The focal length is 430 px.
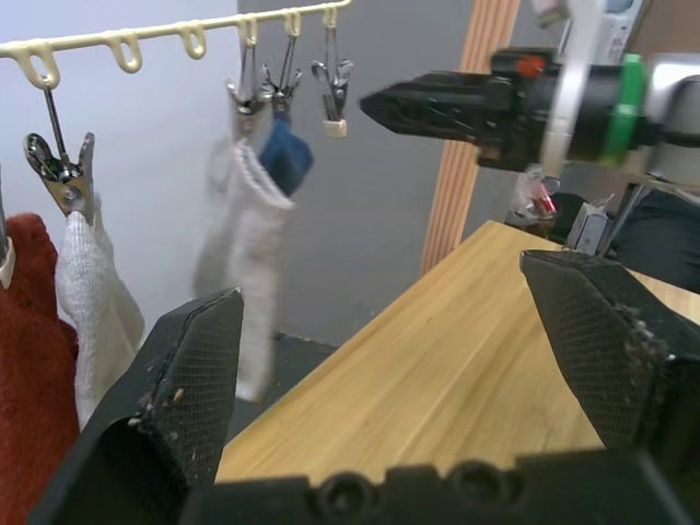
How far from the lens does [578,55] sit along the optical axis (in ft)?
0.700

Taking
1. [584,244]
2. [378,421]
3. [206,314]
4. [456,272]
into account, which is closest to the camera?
[206,314]

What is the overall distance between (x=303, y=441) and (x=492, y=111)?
26.2cm

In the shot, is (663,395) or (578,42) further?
(578,42)

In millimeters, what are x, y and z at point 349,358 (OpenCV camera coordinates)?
(-2, 90, 403)

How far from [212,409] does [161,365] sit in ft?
0.057

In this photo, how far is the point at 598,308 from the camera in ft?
0.243

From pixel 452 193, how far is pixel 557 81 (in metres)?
0.338

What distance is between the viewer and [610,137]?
0.713 feet

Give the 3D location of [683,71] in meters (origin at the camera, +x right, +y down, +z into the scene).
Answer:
(0.155, -0.089, 0.200)

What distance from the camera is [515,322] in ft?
1.488

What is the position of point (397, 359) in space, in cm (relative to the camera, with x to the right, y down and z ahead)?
(4.3, 9.3, 40.9)

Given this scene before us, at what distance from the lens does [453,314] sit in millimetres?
462

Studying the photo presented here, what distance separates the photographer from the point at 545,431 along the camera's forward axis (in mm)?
354

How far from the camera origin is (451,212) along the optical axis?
57.1 cm

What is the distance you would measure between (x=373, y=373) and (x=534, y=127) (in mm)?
250

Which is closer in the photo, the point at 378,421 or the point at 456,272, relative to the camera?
the point at 378,421

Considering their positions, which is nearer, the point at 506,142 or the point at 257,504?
the point at 257,504

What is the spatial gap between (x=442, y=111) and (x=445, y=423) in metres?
0.247

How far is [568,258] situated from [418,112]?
17.5cm

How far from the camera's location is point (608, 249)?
1.131 metres

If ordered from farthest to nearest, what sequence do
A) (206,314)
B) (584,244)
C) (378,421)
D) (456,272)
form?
(584,244) → (456,272) → (378,421) → (206,314)

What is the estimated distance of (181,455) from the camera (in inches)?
2.60
